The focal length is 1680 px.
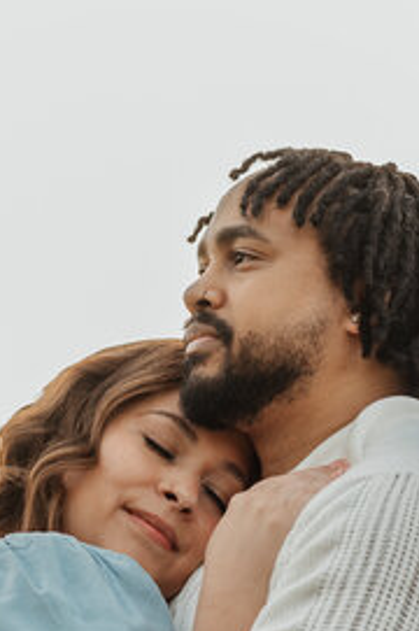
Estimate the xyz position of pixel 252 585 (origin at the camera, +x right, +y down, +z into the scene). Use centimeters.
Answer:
(8, 48, 299)

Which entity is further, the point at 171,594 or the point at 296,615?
the point at 171,594

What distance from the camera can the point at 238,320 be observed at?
11.6 ft

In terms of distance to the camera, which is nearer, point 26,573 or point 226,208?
point 26,573

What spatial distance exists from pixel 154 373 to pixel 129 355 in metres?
0.19

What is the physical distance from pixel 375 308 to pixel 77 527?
84cm

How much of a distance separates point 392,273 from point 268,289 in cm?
28

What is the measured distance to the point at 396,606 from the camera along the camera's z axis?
2735mm

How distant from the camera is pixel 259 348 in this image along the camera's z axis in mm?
3498

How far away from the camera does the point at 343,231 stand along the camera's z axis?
3.63 metres

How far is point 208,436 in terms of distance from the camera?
3753 mm

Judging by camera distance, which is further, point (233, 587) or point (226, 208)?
point (226, 208)

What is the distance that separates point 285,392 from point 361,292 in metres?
0.27

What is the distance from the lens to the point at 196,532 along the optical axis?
3.70 metres

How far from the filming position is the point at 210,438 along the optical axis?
3.75 meters

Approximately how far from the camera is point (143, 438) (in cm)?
379

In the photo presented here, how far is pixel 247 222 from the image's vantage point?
12.1 ft

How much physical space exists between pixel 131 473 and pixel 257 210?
647mm

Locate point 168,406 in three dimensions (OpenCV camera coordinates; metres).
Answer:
(-0.09, 0.21, 3.85)

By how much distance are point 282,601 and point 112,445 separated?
1114mm

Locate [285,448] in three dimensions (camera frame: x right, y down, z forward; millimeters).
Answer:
(163, 285, 3611)
